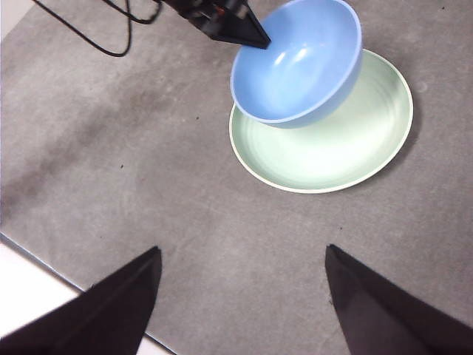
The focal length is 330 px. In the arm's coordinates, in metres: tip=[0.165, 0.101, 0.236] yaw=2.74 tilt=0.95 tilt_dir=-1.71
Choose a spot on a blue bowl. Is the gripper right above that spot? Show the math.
Blue bowl: at (299, 62)
Going straight down, the gripper lands at: (322, 326)
Gap right in the image ≈ 0.013 m (measured in the arm's xy plane; from this camera angle, the point appears left of the landing spot)
Gap up in the image ≈ 0.274 m
Image right, in the arm's axes = (cos(yaw), sin(yaw)) = (cos(2.74), sin(2.74)) = (-0.920, 0.391)
Image up, in the arm's axes = (-sin(yaw), cos(yaw)) = (-0.391, -0.920)
Move = gap right * image right + gap up * image up = 0.013 * (-0.920, 0.391) + 0.274 * (-0.391, -0.920) = (-0.119, -0.247) m
Target = tip + move = (0.165, 0.101) + (-0.119, -0.247) = (0.046, -0.146) m
Length of the move = sqrt((-0.119)^2 + (-0.247)^2) = 0.274 m
Lined up (within 0.02 m)? 0.274 >= 0.02, so no
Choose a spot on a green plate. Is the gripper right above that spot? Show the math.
Green plate: at (332, 141)
Going straight down, the gripper lands at: (322, 326)
Gap right in the image ≈ 0.035 m
Gap up in the image ≈ 0.191 m
Image right, in the arm's axes = (cos(yaw), sin(yaw)) = (cos(2.74), sin(2.74)) = (-0.920, 0.391)
Image up, in the arm's axes = (-sin(yaw), cos(yaw)) = (-0.391, -0.920)
Move = gap right * image right + gap up * image up = 0.035 * (-0.920, 0.391) + 0.191 * (-0.391, -0.920) = (-0.107, -0.162) m
Target = tip + move = (0.165, 0.101) + (-0.107, -0.162) = (0.058, -0.061) m
Length of the move = sqrt((-0.107)^2 + (-0.162)^2) = 0.194 m
Lined up (within 0.02 m)? 0.194 >= 0.02, so no
